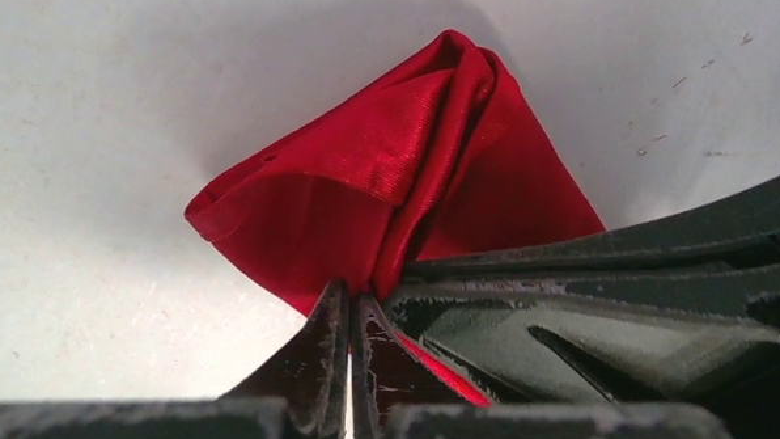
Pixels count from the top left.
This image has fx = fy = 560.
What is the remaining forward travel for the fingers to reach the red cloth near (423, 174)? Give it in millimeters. 17
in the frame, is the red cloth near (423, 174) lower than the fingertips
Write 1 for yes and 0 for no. 0
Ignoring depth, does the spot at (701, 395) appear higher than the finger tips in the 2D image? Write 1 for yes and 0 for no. 0
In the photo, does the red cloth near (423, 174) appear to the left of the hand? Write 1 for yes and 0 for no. 0
